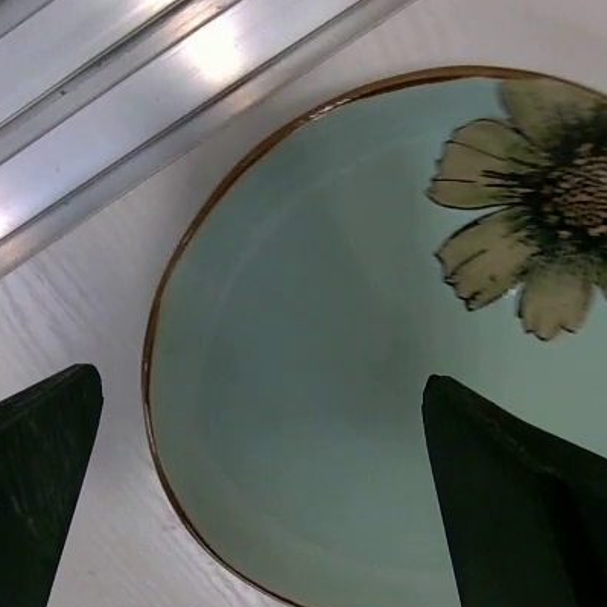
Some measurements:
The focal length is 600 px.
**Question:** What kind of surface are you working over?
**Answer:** It is a pale, whitish surface with a faint grain.

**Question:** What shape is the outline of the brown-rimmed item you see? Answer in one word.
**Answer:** Round

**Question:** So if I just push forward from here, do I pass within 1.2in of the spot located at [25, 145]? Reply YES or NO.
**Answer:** NO

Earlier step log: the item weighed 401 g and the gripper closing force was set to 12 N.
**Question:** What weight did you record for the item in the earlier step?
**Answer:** The recorded weight was 401 g.

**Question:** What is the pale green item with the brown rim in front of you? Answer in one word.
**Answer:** Plate

